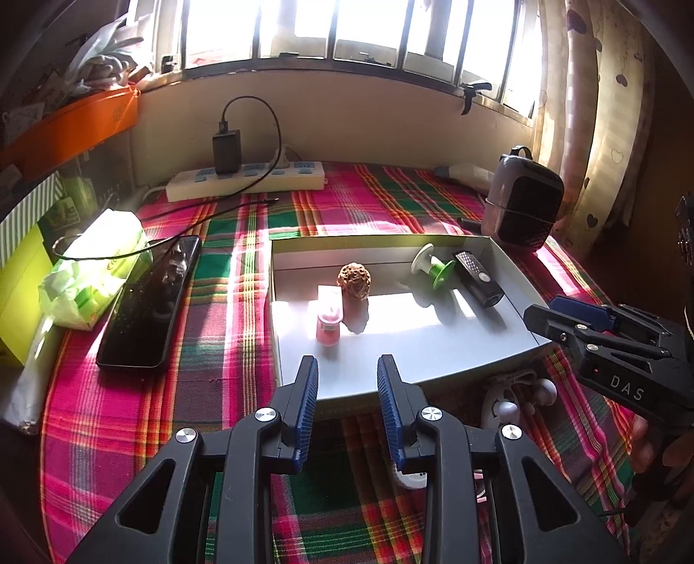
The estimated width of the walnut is 28 mm.
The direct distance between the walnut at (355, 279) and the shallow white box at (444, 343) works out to 90 mm.
